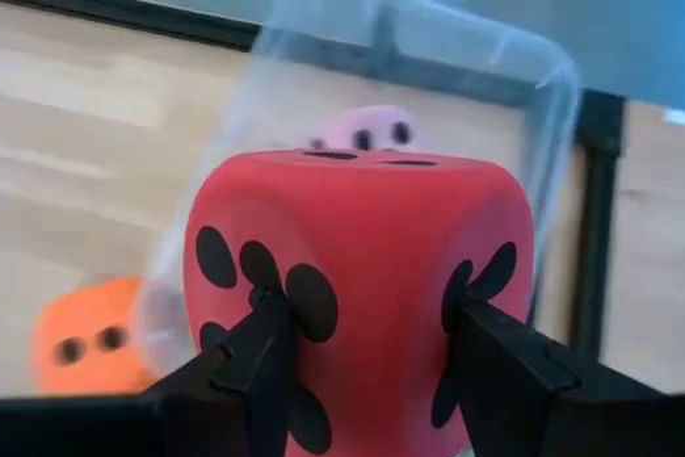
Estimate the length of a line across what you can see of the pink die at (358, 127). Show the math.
Actual size ≈ 6.7 cm
Edge pixels: (319, 126), (415, 129)
Apparent size = sqrt((415 - 319)^2 + (129 - 126)^2) = 96 px
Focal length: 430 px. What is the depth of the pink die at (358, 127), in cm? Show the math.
Depth = focal length * actual size / apparent size = 430 * 6.7 / 96 = 30.0 cm
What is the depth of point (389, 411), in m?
0.090
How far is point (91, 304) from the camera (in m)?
0.283
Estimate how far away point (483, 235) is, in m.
0.095
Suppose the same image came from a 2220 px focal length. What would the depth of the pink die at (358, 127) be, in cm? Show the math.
Depth = focal length * actual size / apparent size = 2220 * 6.7 / 96 = 154.9 cm
